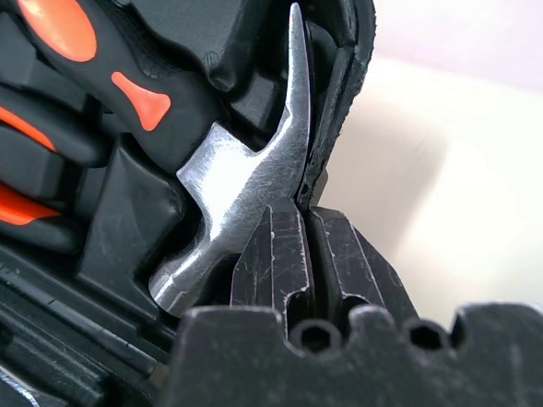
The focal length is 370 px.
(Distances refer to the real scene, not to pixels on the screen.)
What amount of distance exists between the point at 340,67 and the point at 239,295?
0.212 feet

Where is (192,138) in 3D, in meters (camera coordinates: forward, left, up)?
(0.107, 0.023, 0.019)

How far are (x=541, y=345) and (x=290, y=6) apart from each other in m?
0.095

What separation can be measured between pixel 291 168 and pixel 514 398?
0.236 feet

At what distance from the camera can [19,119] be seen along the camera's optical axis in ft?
0.418

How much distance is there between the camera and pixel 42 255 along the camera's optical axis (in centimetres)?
13.2

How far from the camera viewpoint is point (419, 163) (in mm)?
173

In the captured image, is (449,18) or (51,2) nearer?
(51,2)

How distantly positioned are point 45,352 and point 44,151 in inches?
2.73

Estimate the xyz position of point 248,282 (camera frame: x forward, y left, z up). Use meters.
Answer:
(0.070, 0.004, -0.015)

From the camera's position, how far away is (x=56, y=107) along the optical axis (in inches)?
5.13

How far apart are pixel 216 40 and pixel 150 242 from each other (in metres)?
0.065

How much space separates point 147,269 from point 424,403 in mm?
100

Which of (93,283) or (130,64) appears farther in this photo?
(93,283)

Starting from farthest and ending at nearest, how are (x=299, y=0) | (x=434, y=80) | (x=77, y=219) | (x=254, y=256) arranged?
(x=434, y=80) → (x=77, y=219) → (x=299, y=0) → (x=254, y=256)

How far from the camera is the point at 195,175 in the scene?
10.8cm

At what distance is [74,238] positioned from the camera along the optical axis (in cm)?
13.0

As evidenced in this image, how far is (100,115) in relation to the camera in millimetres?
135

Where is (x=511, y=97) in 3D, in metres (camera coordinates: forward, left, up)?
(0.186, -0.124, 0.055)

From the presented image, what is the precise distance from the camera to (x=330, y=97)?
0.323 ft

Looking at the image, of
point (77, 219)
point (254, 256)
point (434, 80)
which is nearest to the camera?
point (254, 256)

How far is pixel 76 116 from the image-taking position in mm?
132

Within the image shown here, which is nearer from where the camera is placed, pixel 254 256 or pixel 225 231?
pixel 254 256
